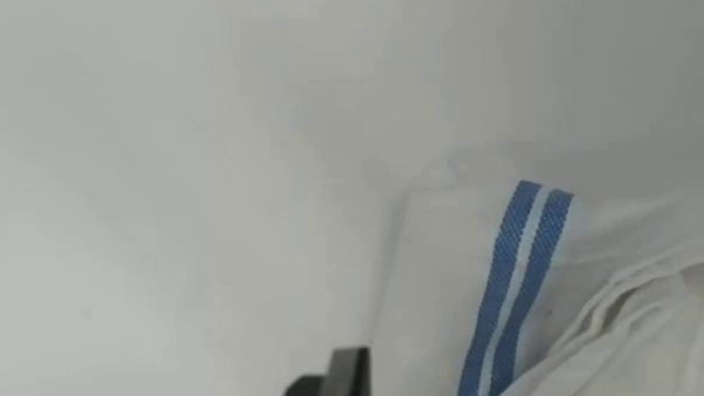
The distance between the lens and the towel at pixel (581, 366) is 355 mm.
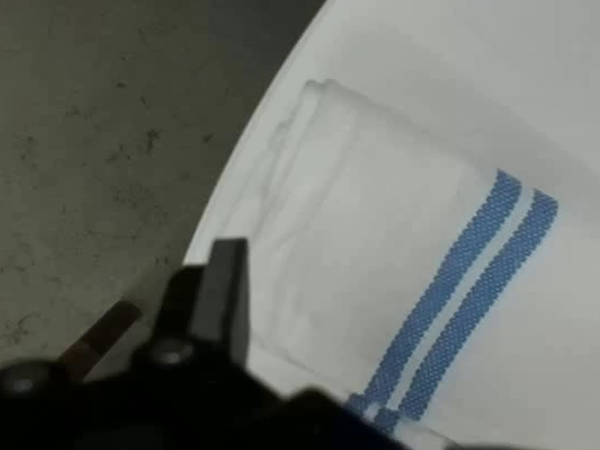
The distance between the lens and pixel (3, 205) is 1193 mm.
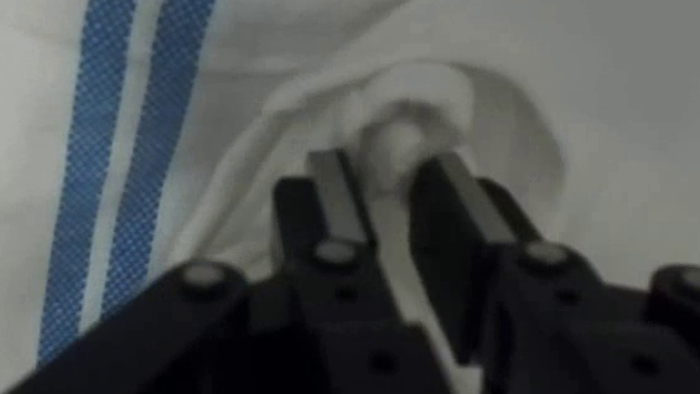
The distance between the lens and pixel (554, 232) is 202 mm.
